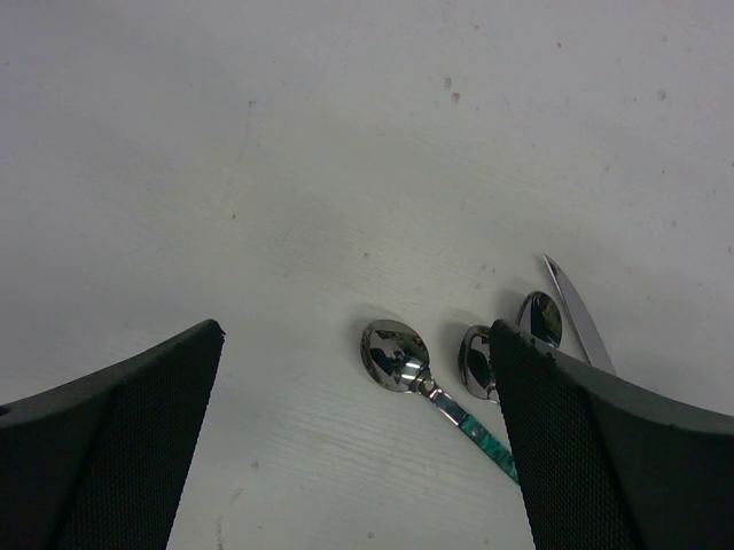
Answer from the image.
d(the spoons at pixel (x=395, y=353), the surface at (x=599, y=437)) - 8.1 inches
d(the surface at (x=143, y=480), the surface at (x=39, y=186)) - 9.4 inches
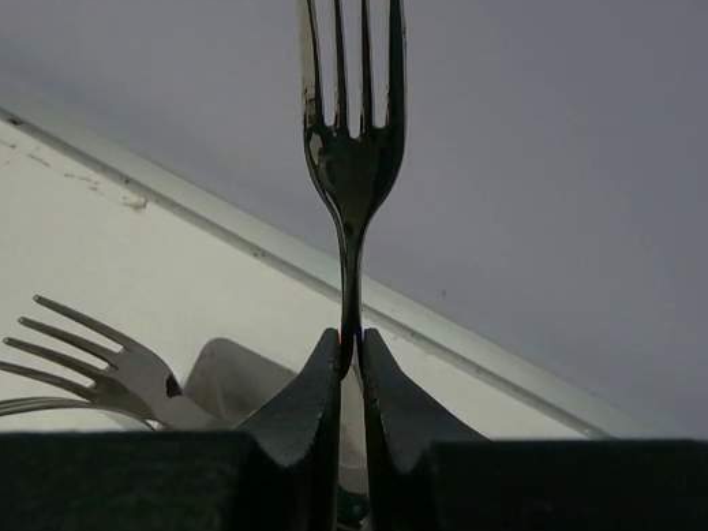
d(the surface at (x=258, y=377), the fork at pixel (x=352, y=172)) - 4.3 inches
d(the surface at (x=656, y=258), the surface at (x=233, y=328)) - 9.8 inches
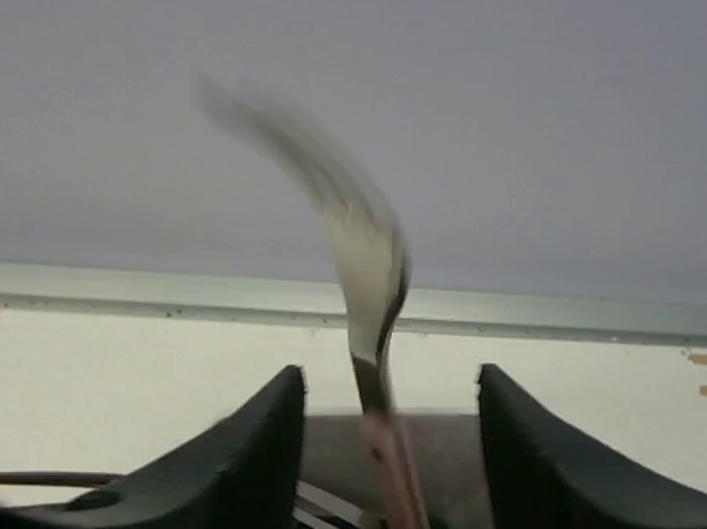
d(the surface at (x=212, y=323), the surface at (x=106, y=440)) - 3.1 inches
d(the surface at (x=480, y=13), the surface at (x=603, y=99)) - 2.8 inches
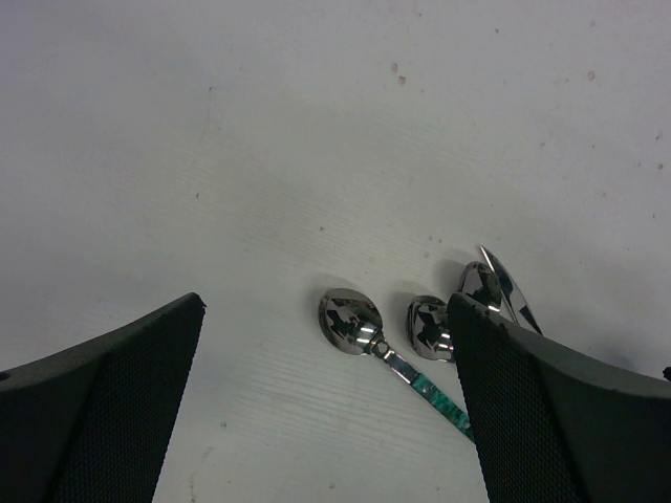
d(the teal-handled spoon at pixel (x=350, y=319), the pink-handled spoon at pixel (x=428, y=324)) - 2.3 inches
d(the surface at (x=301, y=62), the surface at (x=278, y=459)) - 11.4 inches
